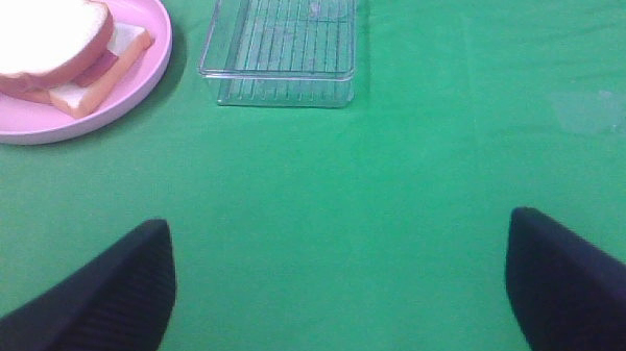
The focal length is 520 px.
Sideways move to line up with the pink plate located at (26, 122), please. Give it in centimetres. Left 25.5 centimeters.
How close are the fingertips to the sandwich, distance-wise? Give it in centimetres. 39.4 centimeters.
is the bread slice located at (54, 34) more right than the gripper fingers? Nope.
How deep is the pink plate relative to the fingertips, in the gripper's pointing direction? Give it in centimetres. 32.1 centimeters.
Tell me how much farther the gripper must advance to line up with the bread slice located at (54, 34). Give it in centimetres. 35.0 centimeters.
